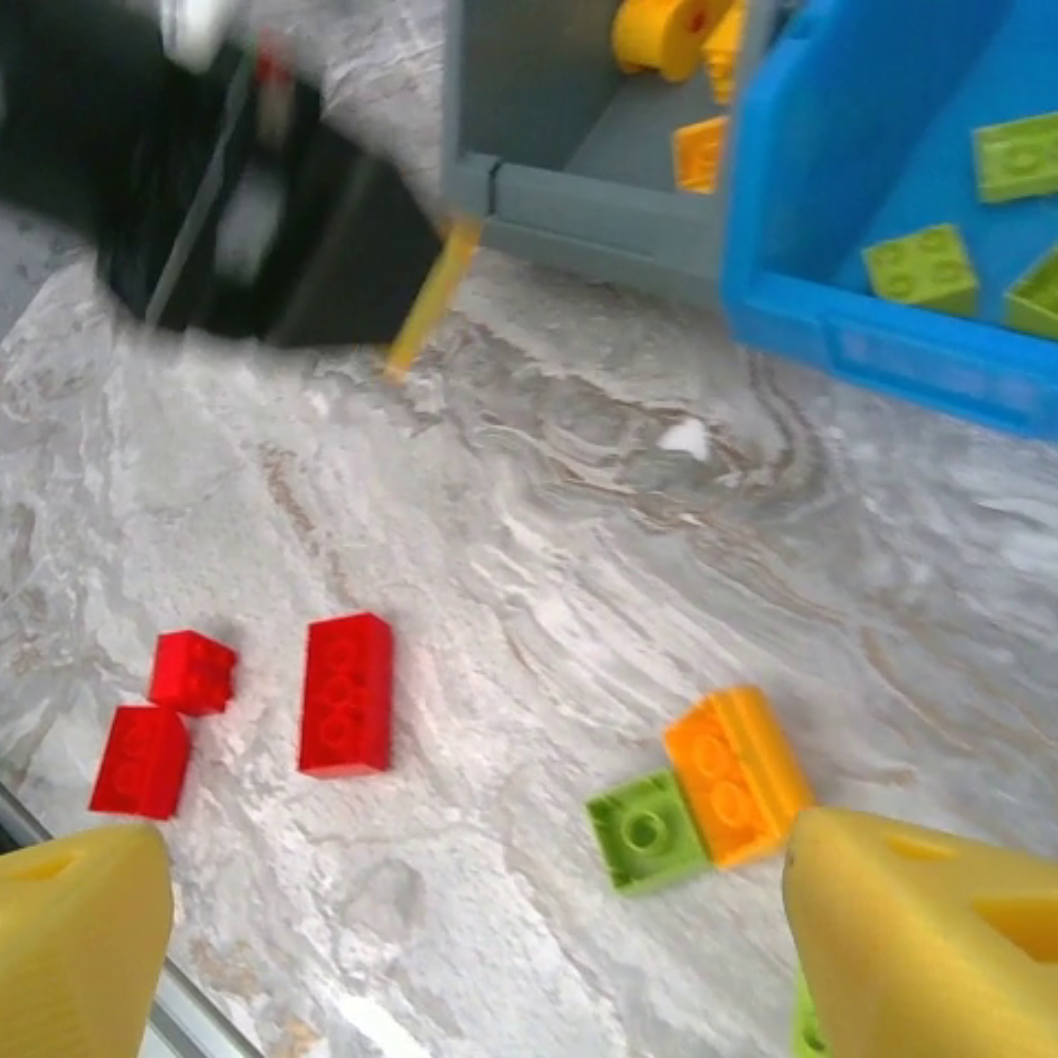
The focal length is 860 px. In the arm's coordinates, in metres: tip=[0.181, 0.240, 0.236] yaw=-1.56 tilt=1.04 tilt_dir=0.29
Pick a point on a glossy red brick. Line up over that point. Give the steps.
Glossy red brick: pixel (347, 706)
Where the gripper would land: (779, 965)
Offset right in the picture ≈ -0.146 m
Offset up in the picture ≈ 0.100 m
Picture right, in the arm's axes = (cos(yaw), sin(yaw)) = (cos(-1.56), sin(-1.56)) = (0.011, -1.000)
Picture up, in the arm's axes = (-sin(yaw), cos(yaw)) = (1.000, 0.011)
Move = offset right × picture right + offset up × picture up = -0.146 × (0.011, -1.000) + 0.100 × (1.000, 0.011) = (0.098, 0.147) m
New position = tip + move = (0.181, 0.240) + (0.098, 0.147) = (0.279, 0.387) m
Length of the move = √(0.098² + 0.147²) = 0.177 m
Lined up to begin with (within 0.02 m)? 0.177 ≥ 0.02, so no
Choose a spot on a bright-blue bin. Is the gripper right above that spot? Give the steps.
Bright-blue bin: pixel (867, 104)
Where the gripper would land: (779, 965)
Offset right in the picture ≈ 0.094 m
Offset up in the picture ≈ 0.270 m
Picture right, in the arm's axes = (cos(yaw), sin(yaw)) = (cos(-1.56), sin(-1.56)) = (0.011, -1.000)
Picture up, in the arm's axes = (-sin(yaw), cos(yaw)) = (1.000, 0.011)
Move = offset right × picture right + offset up × picture up = 0.094 × (0.011, -1.000) + 0.270 × (1.000, 0.011) = (0.271, -0.091) m
New position = tip + move = (0.181, 0.240) + (0.271, -0.091) = (0.452, 0.149) m
Length of the move = √(0.271² + (-0.091)²) = 0.286 m
Lined up (within 0.02 m)? 0.286 ≥ 0.02, so no
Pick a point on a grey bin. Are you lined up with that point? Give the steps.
Grey bin: pixel (547, 208)
Where the gripper would land: (779, 965)
Offset right in the picture ≈ -0.031 m
Offset up in the picture ≈ 0.291 m
Picture right, in the arm's axes = (cos(yaw), sin(yaw)) = (cos(-1.56), sin(-1.56)) = (0.011, -1.000)
Picture up, in the arm's axes = (-sin(yaw), cos(yaw)) = (1.000, 0.011)
Move = offset right × picture right + offset up × picture up = -0.031 × (0.011, -1.000) + 0.291 × (1.000, 0.011) = (0.291, 0.034) m
New position = tip + move = (0.181, 0.240) + (0.291, 0.034) = (0.472, 0.274) m
Length of the move = √(0.291² + 0.034²) = 0.293 m
Lined up (within 0.02 m)? 0.293 ≥ 0.02, so no
